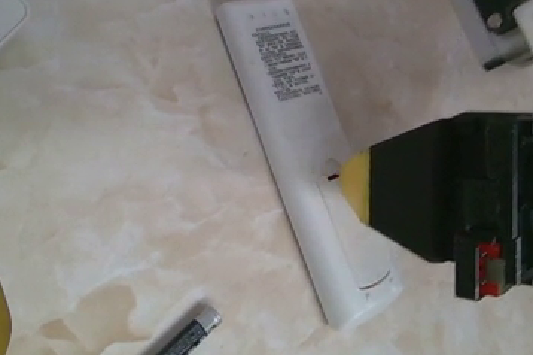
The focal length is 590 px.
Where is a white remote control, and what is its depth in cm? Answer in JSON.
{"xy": [297, 139], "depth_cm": 31.8}
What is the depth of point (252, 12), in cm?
33.1
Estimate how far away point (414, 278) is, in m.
0.350
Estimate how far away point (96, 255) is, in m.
0.250
